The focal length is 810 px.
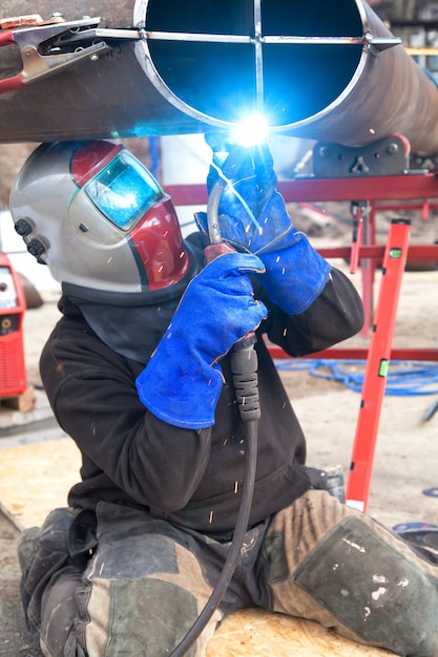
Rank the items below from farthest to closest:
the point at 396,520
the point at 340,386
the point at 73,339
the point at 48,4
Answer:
the point at 340,386 → the point at 396,520 → the point at 73,339 → the point at 48,4

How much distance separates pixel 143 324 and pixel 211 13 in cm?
69

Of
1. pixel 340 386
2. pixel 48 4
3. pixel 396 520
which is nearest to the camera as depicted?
pixel 48 4

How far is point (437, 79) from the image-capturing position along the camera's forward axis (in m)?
2.96

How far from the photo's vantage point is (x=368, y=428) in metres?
2.61

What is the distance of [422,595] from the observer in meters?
1.83

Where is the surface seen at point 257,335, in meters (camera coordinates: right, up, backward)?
(0.10, -0.02, -2.08)

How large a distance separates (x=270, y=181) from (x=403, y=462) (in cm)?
192

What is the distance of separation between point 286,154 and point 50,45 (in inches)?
151

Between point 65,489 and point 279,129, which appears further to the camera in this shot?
point 65,489

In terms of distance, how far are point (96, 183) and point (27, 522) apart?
140 cm

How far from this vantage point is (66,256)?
6.13 feet

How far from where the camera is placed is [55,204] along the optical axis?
1845 mm

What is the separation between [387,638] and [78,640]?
0.68 metres

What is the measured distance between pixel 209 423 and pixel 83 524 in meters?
0.62

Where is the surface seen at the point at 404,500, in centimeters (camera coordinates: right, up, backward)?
(68, -63, -296)

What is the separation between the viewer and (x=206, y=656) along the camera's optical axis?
6.08 ft

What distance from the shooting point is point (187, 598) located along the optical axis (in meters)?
1.77

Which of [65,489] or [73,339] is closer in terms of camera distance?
[73,339]

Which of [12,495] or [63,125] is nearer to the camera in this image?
[63,125]

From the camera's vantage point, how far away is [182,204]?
2.96 metres

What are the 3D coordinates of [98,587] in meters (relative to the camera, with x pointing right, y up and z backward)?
(-0.26, -0.56, -1.76)

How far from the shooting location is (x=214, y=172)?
1767 mm
